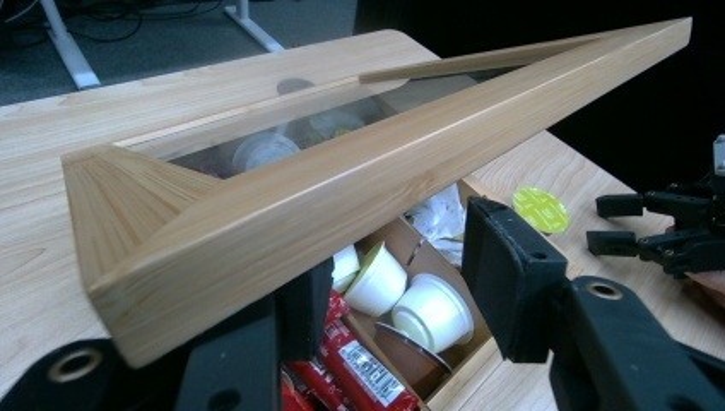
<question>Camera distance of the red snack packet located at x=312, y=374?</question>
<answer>18.3 cm</answer>
